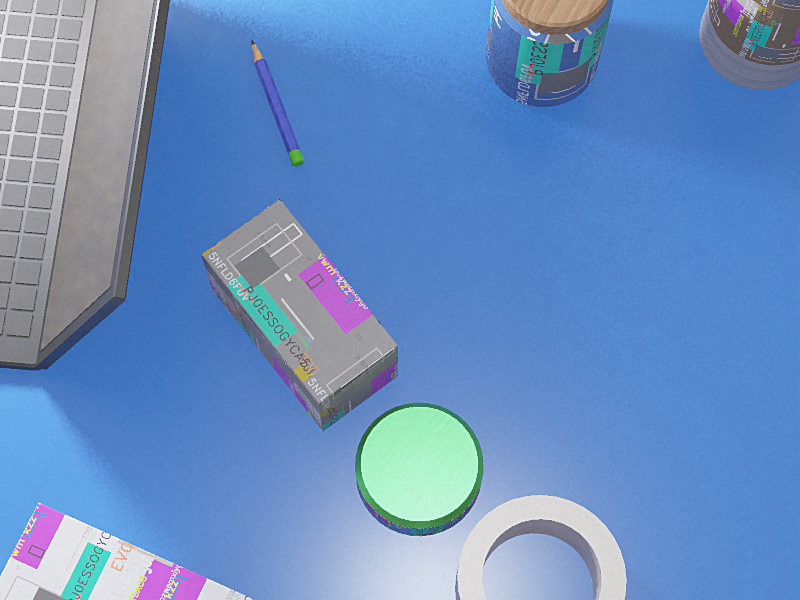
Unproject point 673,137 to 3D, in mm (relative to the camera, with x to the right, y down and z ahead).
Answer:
(198, -118, 1223)

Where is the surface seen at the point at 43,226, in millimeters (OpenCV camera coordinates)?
(-251, -52, 1186)

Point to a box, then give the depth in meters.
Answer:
[301, 314], 1.102 meters

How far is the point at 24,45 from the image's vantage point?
123.1cm

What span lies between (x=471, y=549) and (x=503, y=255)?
225 mm

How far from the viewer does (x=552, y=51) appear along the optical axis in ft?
3.744

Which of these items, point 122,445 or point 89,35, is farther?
point 89,35

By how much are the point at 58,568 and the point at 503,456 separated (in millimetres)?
304

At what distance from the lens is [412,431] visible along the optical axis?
111.6cm

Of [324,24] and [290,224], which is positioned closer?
[290,224]

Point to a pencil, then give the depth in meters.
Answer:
(277,108), 1.220 meters

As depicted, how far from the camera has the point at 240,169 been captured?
3.983 feet

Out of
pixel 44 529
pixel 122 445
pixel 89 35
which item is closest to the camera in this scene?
pixel 44 529

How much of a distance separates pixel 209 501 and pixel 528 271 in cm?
27.4

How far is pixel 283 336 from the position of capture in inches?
43.18

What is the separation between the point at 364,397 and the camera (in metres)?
1.150

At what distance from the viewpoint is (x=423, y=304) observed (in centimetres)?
118.1

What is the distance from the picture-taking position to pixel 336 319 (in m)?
1.101

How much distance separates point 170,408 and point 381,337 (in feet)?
0.541
